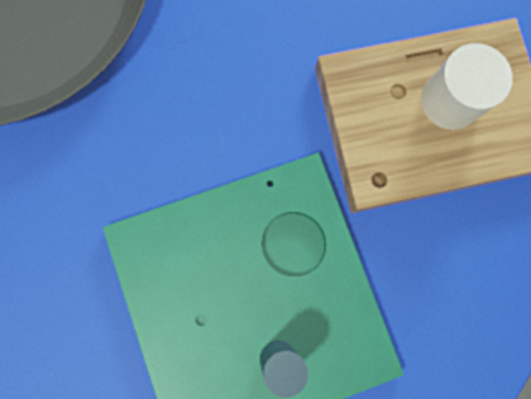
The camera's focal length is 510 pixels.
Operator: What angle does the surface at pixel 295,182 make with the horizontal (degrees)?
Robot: 0 degrees.
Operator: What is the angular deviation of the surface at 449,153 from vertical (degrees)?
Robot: 90 degrees.
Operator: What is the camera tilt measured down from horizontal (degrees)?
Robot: 80 degrees.
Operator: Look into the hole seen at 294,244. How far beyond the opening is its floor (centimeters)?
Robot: 0.7 centimetres.
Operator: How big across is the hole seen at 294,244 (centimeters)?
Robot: 3.7 centimetres.
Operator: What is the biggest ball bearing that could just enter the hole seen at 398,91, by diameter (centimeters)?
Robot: 1.0 centimetres.
